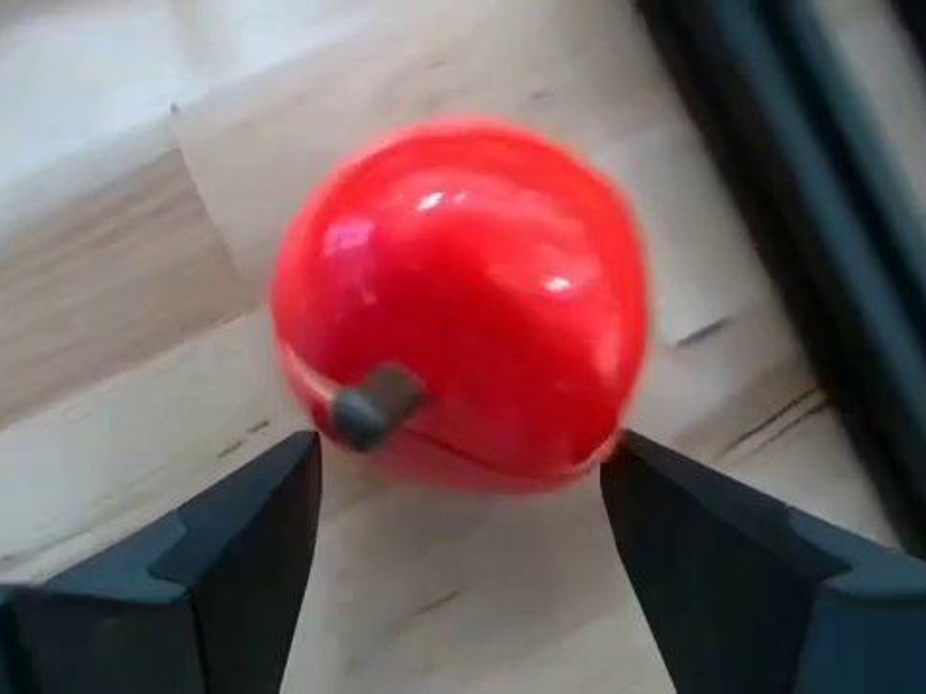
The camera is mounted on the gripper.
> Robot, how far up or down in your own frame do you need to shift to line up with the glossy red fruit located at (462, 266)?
3.6 centimetres up.
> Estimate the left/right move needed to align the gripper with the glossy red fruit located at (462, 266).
0.3 centimetres left.
